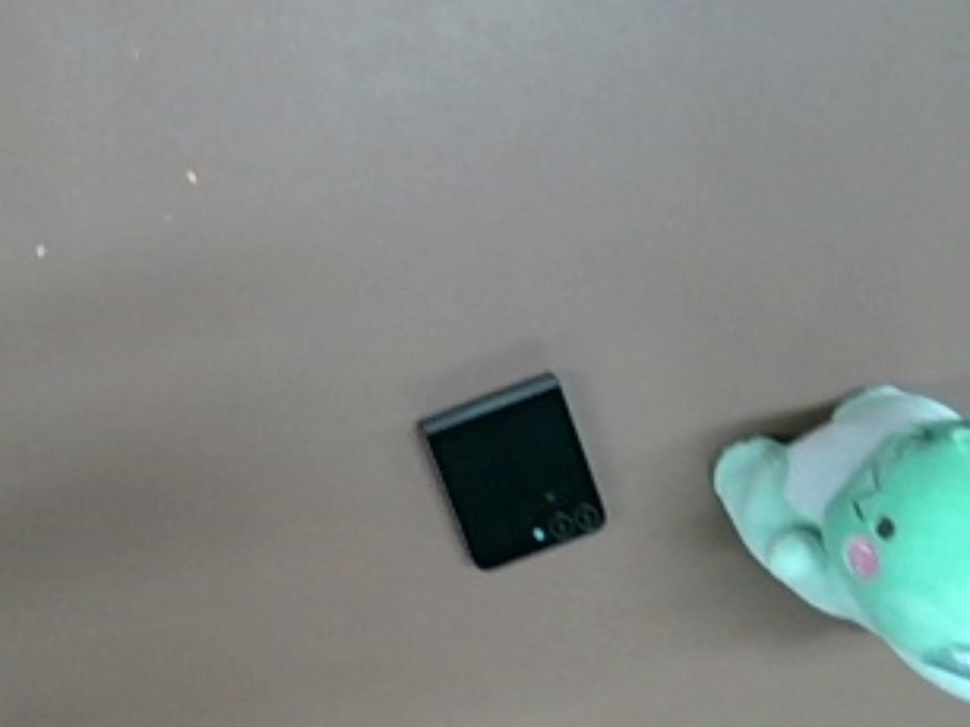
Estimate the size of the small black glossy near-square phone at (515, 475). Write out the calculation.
Real size ≈ 8.6 cm
Endpoints: (486, 395), (543, 549)
Size in the image = √((543 - 486)² + (549 - 395)²) = 164 px
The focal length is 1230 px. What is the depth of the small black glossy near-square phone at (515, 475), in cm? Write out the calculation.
Distance = focal length · real size / size in the image = 1230 · 8.6 / 164 = 64.5 cm
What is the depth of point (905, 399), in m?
0.571
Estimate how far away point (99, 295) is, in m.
0.599
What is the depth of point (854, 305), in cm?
60.2
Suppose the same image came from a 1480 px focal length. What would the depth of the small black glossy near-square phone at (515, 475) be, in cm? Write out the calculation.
Distance = focal length · real size / size in the image = 1480 · 8.6 / 164 = 77.6 cm
